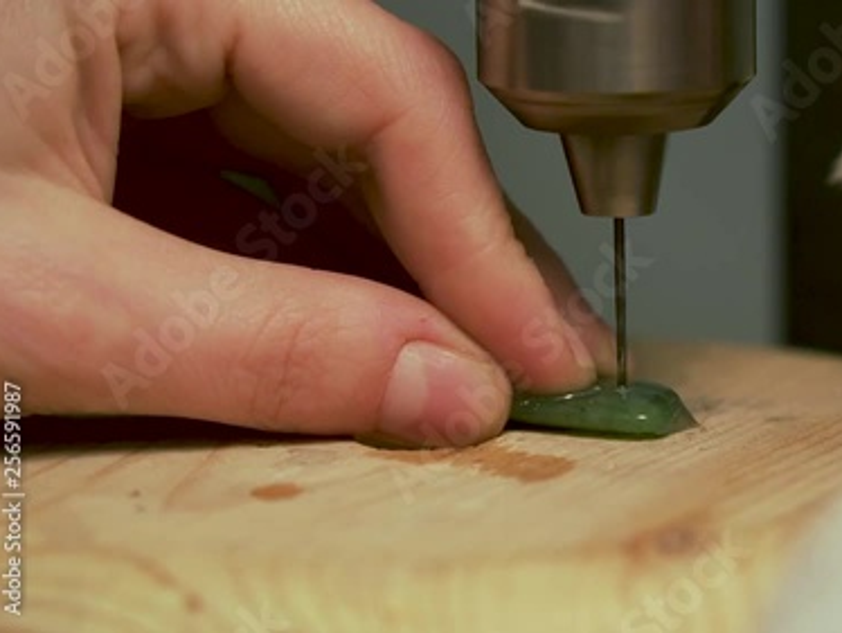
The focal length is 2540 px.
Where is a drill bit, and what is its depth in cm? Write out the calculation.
Location: (622, 305)
Endpoints: (620, 219), (622, 386)
Span in the image = √((622 - 620)² + (386 - 219)²) = 167 px
Physical span ≈ 2.0 cm
Depth = focal length · physical span / span in the image = 2540 · 2.0 / 167 = 30.4 cm
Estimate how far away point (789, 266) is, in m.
0.459
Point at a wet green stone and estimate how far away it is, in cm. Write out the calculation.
Location: (608, 411)
Endpoints: (512, 408), (692, 415)
Span in the image = √((692 - 512)² + (415 - 408)²) = 180 px
Physical span ≈ 2.2 cm
Depth = focal length · physical span / span in the image = 2540 · 2.2 / 180 = 31.0 cm
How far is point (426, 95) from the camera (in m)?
0.309
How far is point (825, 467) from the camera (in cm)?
28.4
